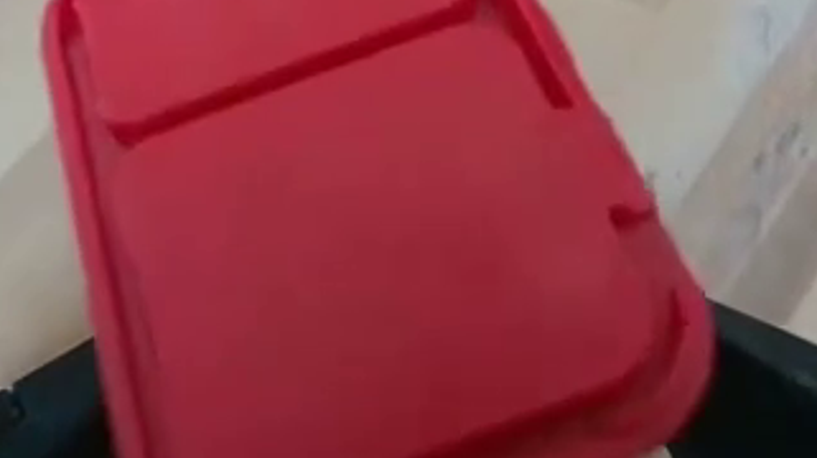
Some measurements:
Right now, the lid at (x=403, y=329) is 0.047 m from the gripper tips.
